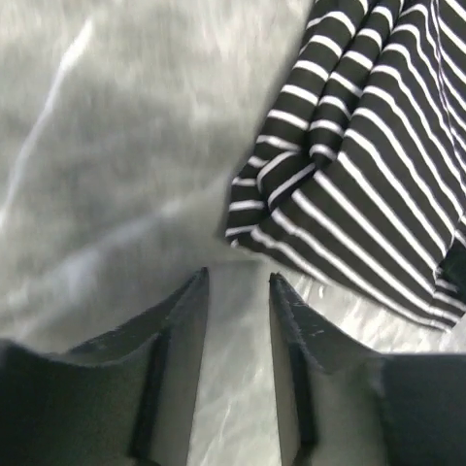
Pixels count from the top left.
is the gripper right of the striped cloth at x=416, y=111 no
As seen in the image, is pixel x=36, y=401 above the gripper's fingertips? no
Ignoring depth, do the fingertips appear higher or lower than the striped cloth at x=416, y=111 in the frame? lower
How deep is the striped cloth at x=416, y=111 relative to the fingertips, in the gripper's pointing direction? 2.7 in
